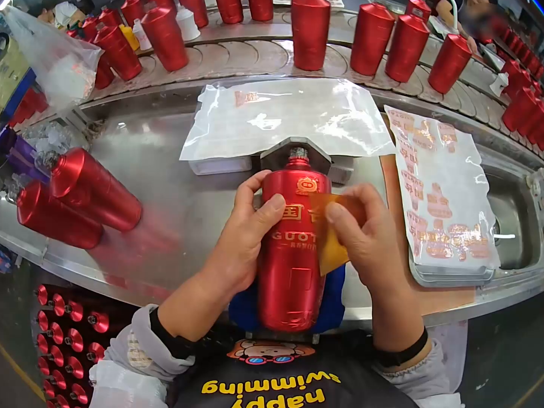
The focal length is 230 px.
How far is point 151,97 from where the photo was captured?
471mm

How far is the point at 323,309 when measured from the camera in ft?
0.93

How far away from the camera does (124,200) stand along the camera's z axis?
0.33 meters

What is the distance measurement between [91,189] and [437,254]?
571 mm

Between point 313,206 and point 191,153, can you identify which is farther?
point 191,153

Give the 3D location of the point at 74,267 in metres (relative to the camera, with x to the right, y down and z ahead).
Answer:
(-0.425, 0.135, 0.354)

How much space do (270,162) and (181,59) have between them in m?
0.42

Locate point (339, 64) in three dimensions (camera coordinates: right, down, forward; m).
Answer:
(0.180, -0.356, 0.499)

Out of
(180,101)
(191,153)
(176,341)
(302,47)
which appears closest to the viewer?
(176,341)

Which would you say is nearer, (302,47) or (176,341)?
(176,341)

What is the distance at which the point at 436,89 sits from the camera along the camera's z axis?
0.48 m

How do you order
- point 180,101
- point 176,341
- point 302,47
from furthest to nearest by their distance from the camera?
point 180,101, point 302,47, point 176,341

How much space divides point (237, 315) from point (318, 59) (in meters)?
0.54

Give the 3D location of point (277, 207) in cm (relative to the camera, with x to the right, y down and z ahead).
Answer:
(0.6, 0.3, 23.5)

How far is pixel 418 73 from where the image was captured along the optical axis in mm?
501

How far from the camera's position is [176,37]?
0.42m

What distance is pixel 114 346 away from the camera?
207 millimetres

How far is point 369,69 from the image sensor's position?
473mm

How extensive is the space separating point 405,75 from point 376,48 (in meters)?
0.12

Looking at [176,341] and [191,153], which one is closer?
[176,341]

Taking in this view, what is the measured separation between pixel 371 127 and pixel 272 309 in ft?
1.07

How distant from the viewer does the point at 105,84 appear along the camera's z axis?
1.702 ft

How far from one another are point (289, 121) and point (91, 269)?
1.622ft
